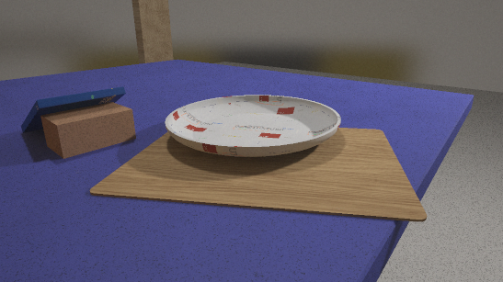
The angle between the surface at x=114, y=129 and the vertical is 0 deg.
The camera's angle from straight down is 69 deg.
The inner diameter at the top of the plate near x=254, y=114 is 8 inches.
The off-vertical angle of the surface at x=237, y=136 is 90 deg.
